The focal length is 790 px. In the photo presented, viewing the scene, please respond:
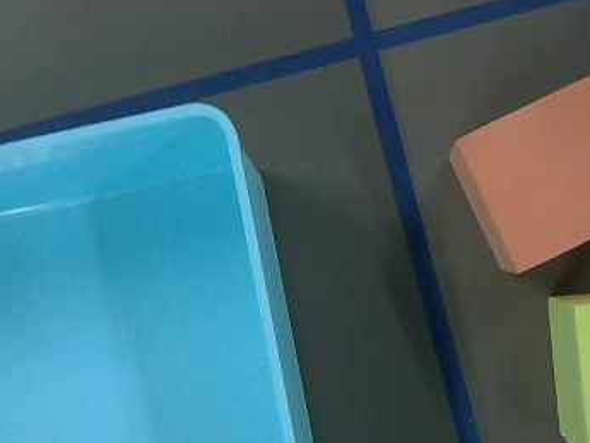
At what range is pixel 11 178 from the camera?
1.105ft

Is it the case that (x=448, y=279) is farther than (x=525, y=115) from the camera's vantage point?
Yes

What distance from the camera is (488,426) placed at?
1.232ft

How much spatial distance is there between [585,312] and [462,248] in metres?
0.08

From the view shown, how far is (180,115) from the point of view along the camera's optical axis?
29.4cm

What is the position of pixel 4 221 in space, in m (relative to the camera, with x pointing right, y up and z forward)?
(-0.139, 0.000, 0.401)

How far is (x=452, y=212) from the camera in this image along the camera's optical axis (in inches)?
14.96

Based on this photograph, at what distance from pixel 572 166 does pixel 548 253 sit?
0.04m

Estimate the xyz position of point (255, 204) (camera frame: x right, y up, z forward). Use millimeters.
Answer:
(-15, 7, 319)

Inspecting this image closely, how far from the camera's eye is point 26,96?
40.8 cm

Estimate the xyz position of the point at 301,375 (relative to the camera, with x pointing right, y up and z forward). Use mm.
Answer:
(4, -74, 386)

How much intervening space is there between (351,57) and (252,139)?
0.209 ft

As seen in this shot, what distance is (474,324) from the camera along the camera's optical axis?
37.7cm

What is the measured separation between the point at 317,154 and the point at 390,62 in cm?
5.8

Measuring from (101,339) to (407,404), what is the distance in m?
0.15

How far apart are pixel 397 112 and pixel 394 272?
3.10 inches

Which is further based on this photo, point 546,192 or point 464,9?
point 464,9

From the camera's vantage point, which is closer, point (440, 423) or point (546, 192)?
point (546, 192)

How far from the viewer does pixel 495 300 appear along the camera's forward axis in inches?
14.82

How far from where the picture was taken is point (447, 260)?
0.38 meters

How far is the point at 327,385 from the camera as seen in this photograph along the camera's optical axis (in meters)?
0.39
